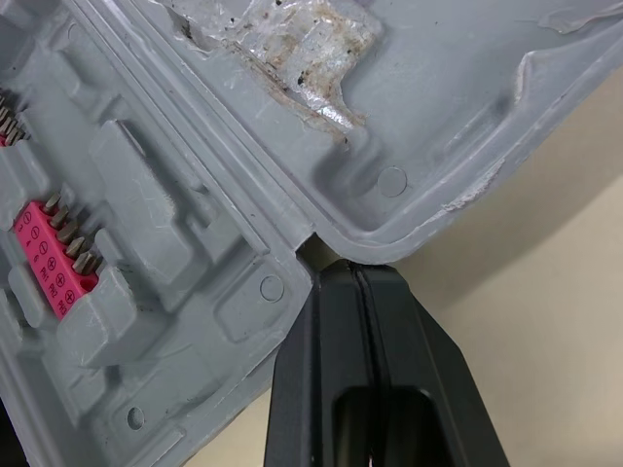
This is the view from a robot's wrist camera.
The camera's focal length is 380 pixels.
* **Euclidean the surface at (80, 399)–the surface at (184, 284):** 6.7 centimeters
* **the surface at (136, 119) z-depth:** 12.9 centimeters
* **depth at the surface at (468, 131):** 9.1 centimeters
* **camera depth of the surface at (135, 145):** 12.5 centimeters
